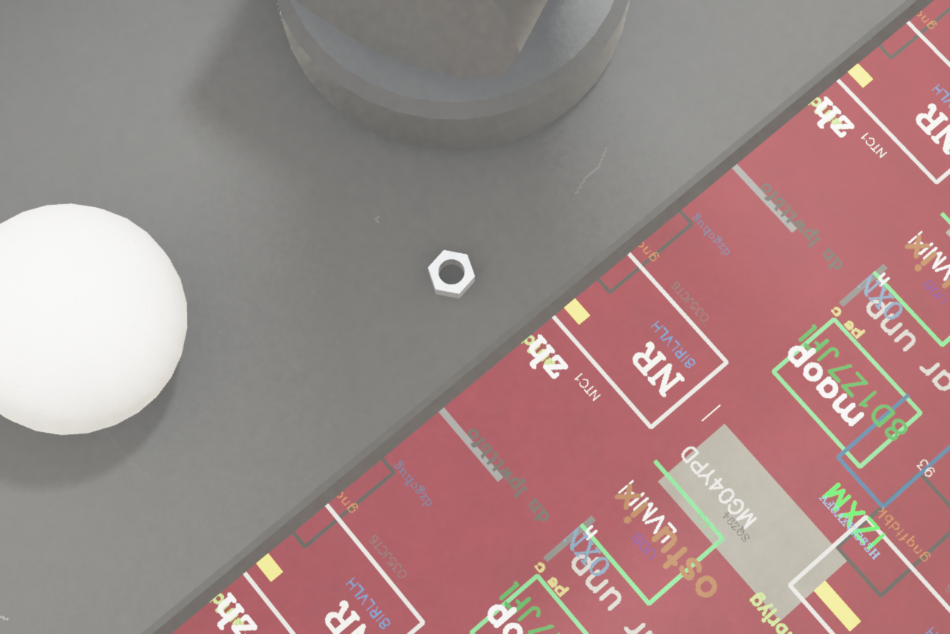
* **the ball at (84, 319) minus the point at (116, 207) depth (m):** -0.07
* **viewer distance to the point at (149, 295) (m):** 0.40
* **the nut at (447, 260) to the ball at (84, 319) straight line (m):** 0.12
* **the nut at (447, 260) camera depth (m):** 0.46
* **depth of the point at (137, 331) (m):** 0.40
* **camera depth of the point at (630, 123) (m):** 0.47
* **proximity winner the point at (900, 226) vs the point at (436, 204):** point at (436, 204)
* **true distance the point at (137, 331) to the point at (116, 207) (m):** 0.08
